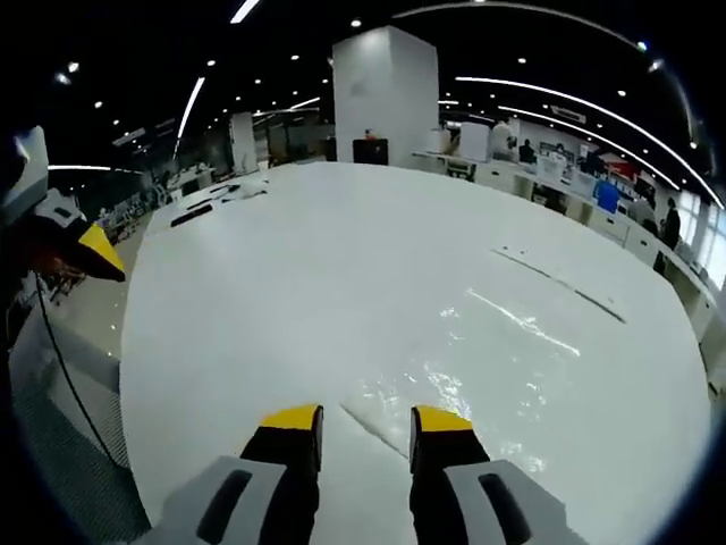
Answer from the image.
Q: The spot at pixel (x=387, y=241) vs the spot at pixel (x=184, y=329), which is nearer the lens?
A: the spot at pixel (x=184, y=329)
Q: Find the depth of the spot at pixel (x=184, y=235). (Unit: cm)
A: 51.8 centimeters
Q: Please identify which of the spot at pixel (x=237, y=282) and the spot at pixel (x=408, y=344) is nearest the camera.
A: the spot at pixel (x=408, y=344)
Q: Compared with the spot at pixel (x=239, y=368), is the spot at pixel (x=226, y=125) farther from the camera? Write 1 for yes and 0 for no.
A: 1
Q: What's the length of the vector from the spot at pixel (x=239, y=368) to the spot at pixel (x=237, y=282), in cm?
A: 16.2 centimeters
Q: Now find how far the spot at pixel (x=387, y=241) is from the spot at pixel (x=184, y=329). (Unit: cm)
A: 34.7 centimeters
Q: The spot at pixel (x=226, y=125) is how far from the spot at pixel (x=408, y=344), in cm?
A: 652.0 centimeters
